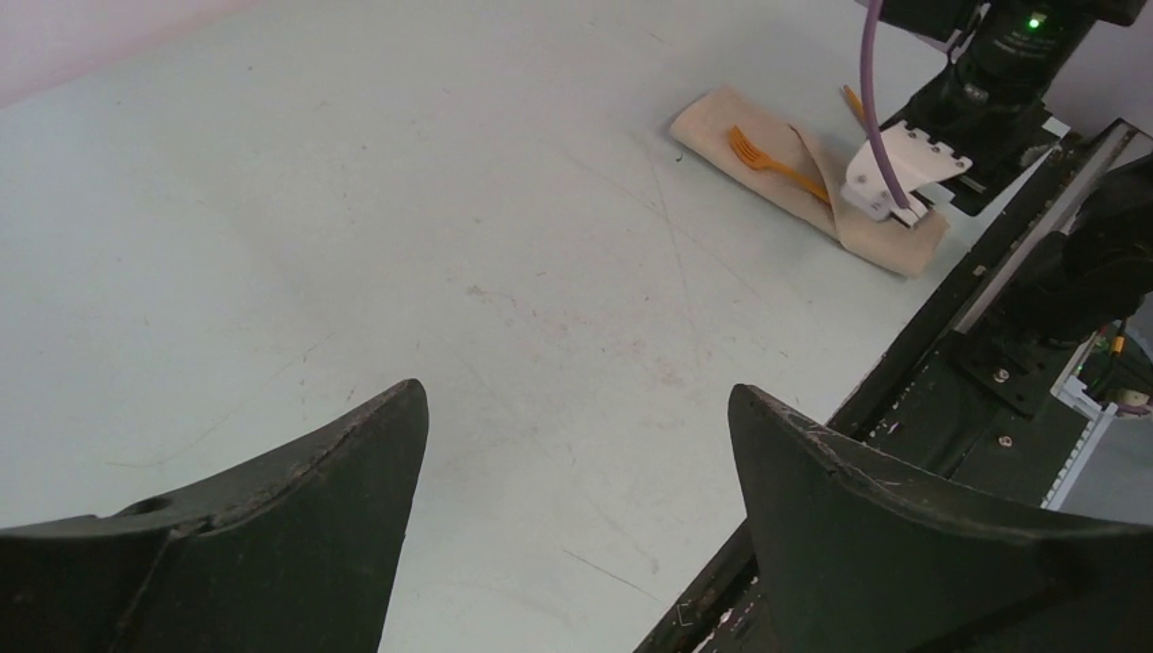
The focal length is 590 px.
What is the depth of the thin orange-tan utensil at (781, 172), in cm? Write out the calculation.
Physical size ≈ 10.8 cm
Edges: (729, 137), (827, 203)
Size in pixels = √((827 − 729)² + (203 − 137)²) = 118 px
Distance from the camera = focal length × physical size / size in pixels = 590 × 10.8 / 118 = 54.0 cm
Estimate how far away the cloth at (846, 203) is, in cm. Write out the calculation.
Physical size ≈ 25.3 cm
Edges: (691, 106), (931, 256)
Size in pixels = √((931 − 691)² + (256 − 106)²) = 283 px
Distance from the camera = focal length × physical size / size in pixels = 590 × 25.3 / 283 = 52.7 cm
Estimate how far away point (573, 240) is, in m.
0.51
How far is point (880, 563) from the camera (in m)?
0.07
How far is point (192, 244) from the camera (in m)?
0.47
